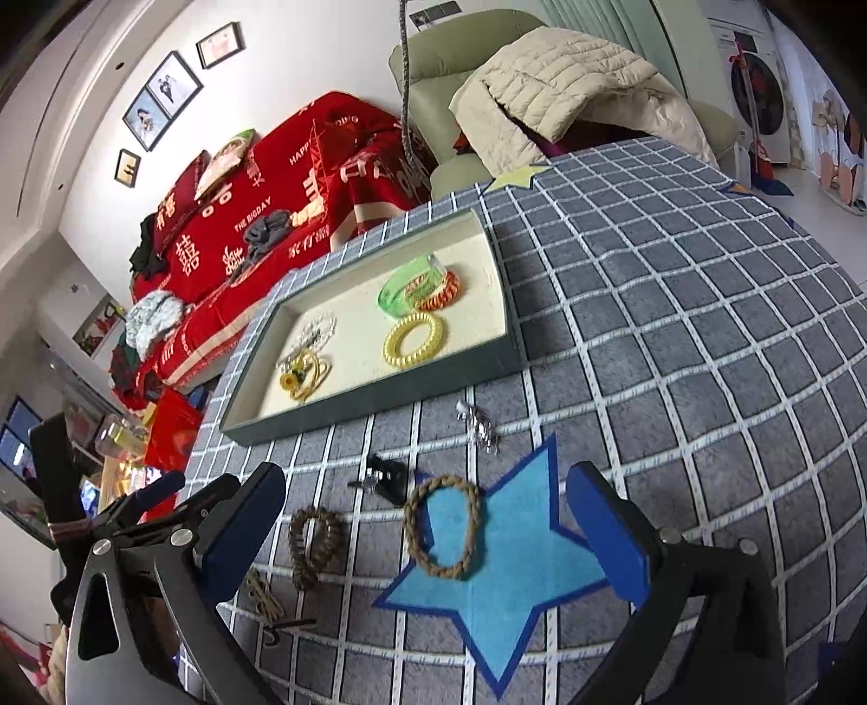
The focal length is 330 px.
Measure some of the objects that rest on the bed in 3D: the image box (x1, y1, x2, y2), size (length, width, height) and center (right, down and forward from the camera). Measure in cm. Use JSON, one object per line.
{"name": "brown braided hair tie", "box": [289, 506, 344, 591], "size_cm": [5.8, 3.5, 1.8], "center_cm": [-7.8, 12.7, 17.7]}
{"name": "black hair clip", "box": [348, 453, 409, 508], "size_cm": [3.0, 2.8, 1.9], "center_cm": [-3.0, 7.6, 19.3]}

